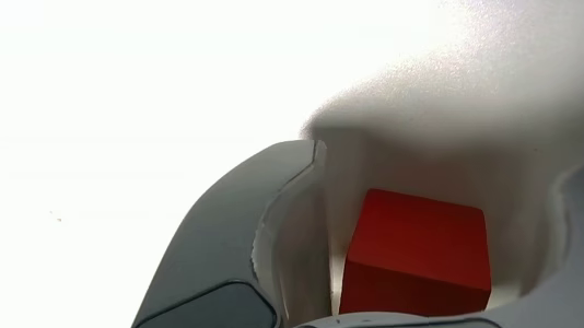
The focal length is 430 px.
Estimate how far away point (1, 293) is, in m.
0.258
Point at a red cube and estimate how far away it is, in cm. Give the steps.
Pixel: (417, 259)
Opposite edges: (349, 250), (488, 256)
Apparent size = √((488 - 349)² + (256 - 250)²) = 139 px
Physical size ≈ 4.1 cm
Depth = focal length · physical size / apparent size = 430 · 4.1 / 139 = 12.7 cm
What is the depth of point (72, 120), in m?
0.173
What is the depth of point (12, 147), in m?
0.189
